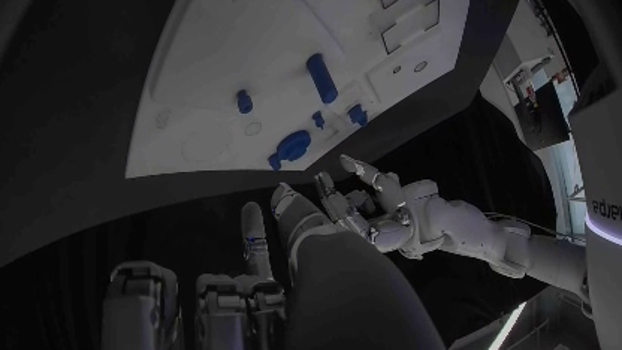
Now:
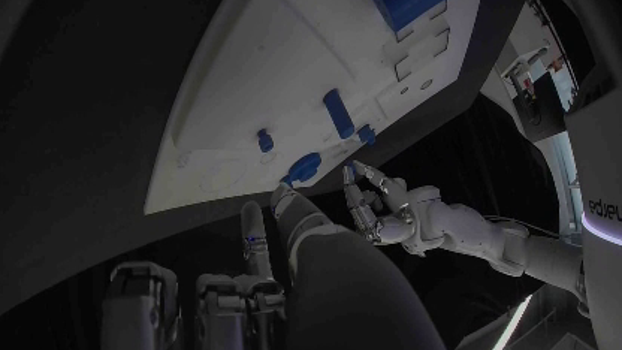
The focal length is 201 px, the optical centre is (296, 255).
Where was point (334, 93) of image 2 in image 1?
[318, 58]
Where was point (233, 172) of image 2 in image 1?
[217, 141]
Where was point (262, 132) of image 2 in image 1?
[242, 93]
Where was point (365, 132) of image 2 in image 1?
[357, 112]
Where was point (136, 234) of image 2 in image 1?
[119, 200]
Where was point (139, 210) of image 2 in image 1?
[122, 172]
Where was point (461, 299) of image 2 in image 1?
[454, 302]
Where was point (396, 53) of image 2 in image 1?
[383, 20]
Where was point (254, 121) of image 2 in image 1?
[233, 80]
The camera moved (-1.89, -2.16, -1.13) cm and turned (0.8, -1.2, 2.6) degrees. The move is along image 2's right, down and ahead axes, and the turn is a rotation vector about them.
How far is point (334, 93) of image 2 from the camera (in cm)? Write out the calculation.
Same point in image 1: (318, 58)
Lens distortion: too large to triangulate
Depth ≈ 16.1 cm
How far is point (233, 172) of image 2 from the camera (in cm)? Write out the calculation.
Same point in image 1: (217, 141)
Lens distortion: too large to triangulate
Depth ≈ 23.4 cm
